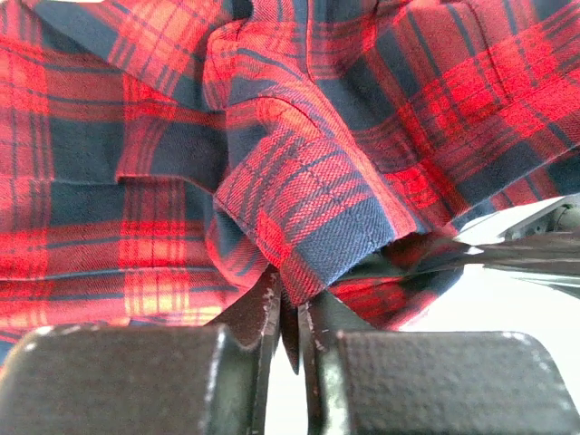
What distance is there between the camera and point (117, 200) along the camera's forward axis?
19.6 centimetres

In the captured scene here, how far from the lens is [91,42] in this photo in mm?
176

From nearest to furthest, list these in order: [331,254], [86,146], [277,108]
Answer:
1. [331,254]
2. [277,108]
3. [86,146]

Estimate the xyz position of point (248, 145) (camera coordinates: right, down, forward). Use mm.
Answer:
(-18, -30, 143)

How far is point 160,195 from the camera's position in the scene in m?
0.20

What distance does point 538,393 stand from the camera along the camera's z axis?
30 millimetres

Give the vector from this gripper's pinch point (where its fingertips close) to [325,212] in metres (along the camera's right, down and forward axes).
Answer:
(0.012, -0.020, -0.037)

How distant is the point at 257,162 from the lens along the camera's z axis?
0.432ft

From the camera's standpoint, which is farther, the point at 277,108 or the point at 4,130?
the point at 4,130

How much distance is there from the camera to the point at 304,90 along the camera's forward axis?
143 millimetres

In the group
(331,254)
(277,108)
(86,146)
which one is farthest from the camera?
(86,146)

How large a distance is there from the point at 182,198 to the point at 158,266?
4.0 cm

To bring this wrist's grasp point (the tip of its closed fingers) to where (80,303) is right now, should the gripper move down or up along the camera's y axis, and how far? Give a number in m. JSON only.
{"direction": "down", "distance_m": 0.026}

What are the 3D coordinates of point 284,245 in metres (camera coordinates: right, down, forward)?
(-0.003, 0.008, 0.116)

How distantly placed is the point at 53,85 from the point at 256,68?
11.3 centimetres

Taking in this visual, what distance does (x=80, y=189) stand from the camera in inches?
7.57

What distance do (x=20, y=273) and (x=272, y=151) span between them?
0.16 meters

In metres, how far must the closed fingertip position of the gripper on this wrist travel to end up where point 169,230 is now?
0.08

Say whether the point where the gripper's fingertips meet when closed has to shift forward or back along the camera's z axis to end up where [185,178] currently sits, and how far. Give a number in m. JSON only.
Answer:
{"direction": "forward", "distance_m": 0.042}

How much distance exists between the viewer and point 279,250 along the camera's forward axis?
4.63 inches

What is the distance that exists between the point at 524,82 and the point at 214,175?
17.4 centimetres

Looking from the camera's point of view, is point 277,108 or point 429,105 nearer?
point 277,108

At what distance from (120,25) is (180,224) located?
105 millimetres

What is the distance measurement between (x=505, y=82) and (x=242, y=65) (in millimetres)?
140

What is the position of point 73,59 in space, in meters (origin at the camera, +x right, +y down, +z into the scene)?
(-0.117, -0.086, 0.186)

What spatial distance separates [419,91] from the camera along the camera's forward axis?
0.682 feet

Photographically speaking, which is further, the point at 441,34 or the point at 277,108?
the point at 441,34
